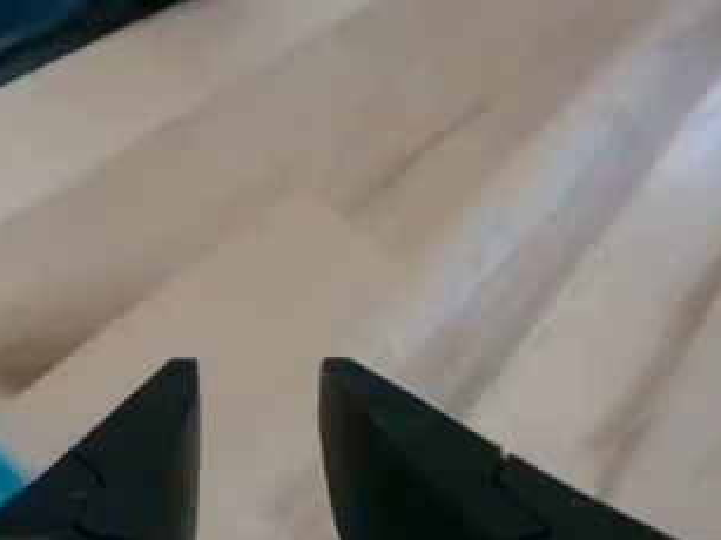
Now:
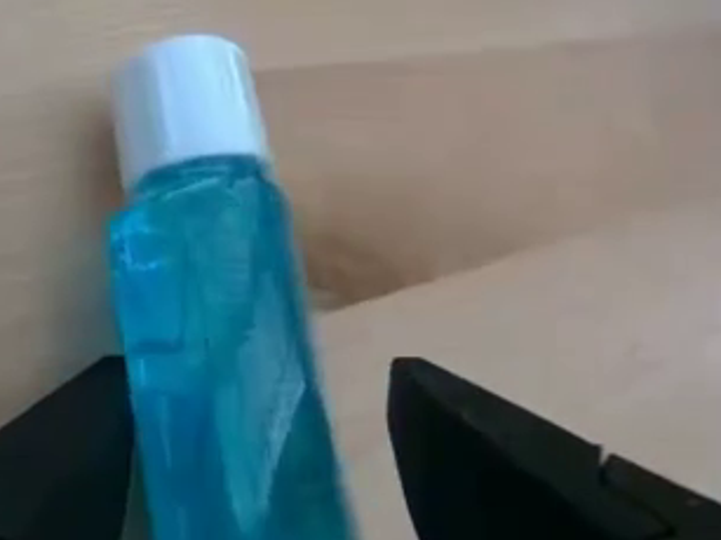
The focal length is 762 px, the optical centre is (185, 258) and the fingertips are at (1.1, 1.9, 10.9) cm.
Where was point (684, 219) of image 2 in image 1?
[285, 209]
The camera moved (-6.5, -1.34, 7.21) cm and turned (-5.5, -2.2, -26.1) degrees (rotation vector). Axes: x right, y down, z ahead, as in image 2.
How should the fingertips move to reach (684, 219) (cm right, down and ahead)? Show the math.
Match in image 1: (285, 209)
Lens distortion: small
Corrected for the turn = (285, 209) rotated by (5.5, 2.2, 26.1) degrees = (343, 193)
Disparity in x = 343 − 684 = -341 px
Pixels from centre = 343 − 185 = 158 px
Depth = (focal length × move right − pixels from centre × move ahead) / disparity = (762 × (-6.5) − 158 × 7.21) / (-341) = (-4953 − 1139.18) / (-341) = -6092.18 / (-341) = 17.9 cm
Right of the camera ≈ 11.9 cm
Down from the camera ≈ -0.9 cm
From the fingertips = (right, down, depth) − fingertips = (11.9, -0.9, 17.9) − (1.1, 1.9, 10.9) = (10.8, -2.8, 7.0) cm
Would the fingertips close on that exact spot? no
